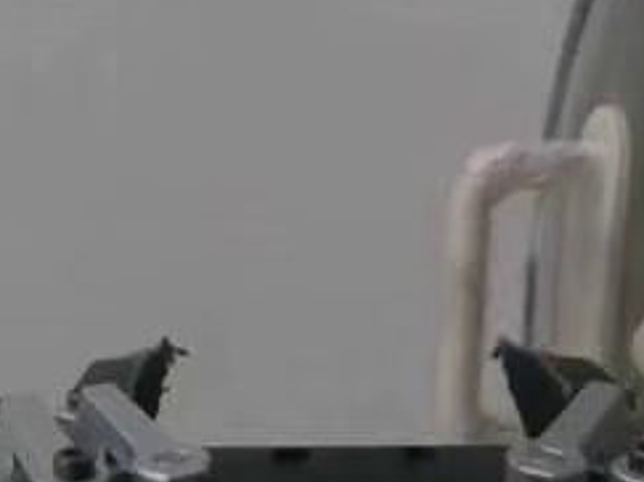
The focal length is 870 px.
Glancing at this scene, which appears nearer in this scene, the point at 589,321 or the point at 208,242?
the point at 589,321

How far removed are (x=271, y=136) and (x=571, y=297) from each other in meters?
0.285

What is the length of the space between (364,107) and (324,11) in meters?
0.072

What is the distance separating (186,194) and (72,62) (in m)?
0.118

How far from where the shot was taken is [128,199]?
577mm

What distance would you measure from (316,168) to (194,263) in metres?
0.104

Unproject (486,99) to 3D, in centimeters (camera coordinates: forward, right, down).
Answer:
(60.5, 11.4, -9.9)

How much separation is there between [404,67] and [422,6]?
4.5cm

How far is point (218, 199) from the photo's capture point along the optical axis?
1.918ft

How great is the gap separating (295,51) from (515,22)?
15.7 cm

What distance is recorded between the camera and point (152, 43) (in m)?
0.581

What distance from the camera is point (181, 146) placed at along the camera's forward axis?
58.2 centimetres

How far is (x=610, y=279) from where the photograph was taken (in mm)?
341

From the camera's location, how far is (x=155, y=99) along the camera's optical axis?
22.86 inches

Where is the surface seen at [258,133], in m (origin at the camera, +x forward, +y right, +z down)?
(0.588, -0.044, -0.073)

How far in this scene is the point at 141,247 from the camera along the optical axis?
577mm

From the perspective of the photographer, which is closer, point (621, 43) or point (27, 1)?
point (621, 43)

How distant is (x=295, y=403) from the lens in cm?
58.6

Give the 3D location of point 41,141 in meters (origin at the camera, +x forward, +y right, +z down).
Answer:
(0.570, -0.187, -0.066)

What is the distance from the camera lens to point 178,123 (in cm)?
58.2

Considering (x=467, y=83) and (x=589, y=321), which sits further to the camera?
(x=467, y=83)
